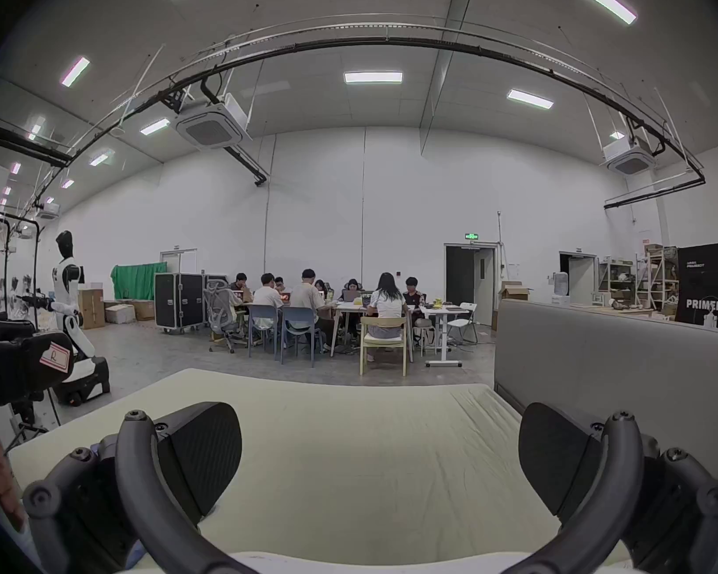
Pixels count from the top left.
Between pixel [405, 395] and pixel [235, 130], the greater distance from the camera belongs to pixel [235, 130].
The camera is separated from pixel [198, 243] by 6.40 m.
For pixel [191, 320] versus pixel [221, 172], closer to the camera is pixel [191, 320].
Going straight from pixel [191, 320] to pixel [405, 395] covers 5.35 m.
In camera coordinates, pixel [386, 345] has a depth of 2.88 m.
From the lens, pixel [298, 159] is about 6.18 m away.
